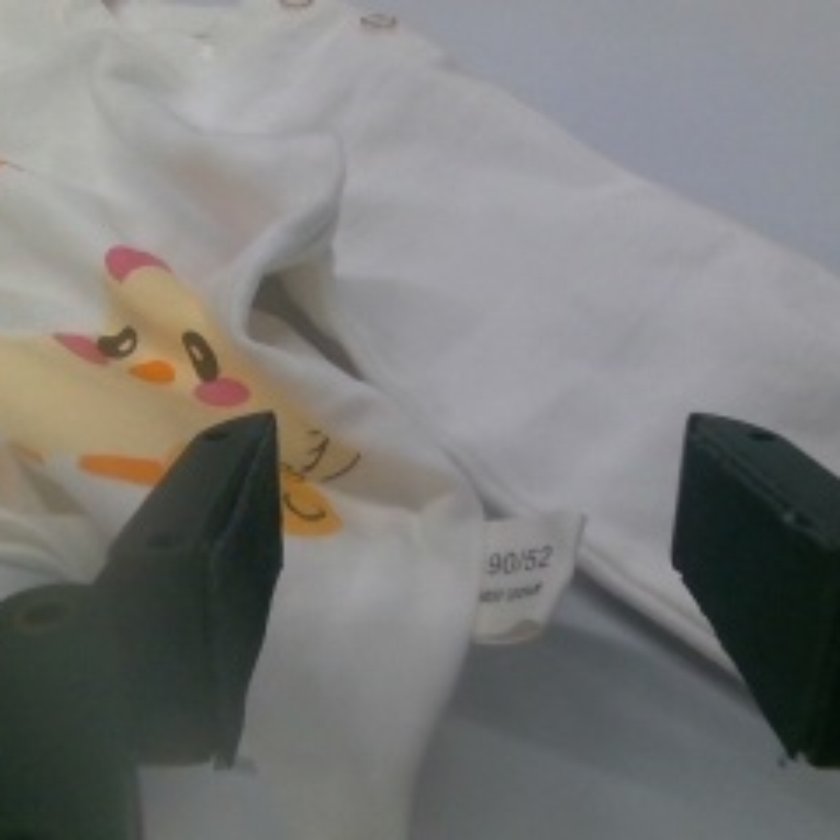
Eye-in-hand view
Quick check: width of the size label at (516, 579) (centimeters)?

1.4 centimeters.

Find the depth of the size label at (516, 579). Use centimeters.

12.7 centimeters.

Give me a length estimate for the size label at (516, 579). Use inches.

0.9 inches.

